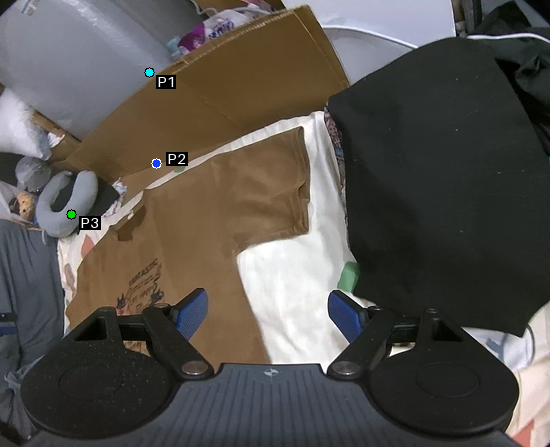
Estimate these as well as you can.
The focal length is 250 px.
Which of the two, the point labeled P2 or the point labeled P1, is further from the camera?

The point labeled P2

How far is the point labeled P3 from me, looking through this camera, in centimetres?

64.0 cm

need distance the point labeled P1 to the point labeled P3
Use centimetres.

51.5 cm

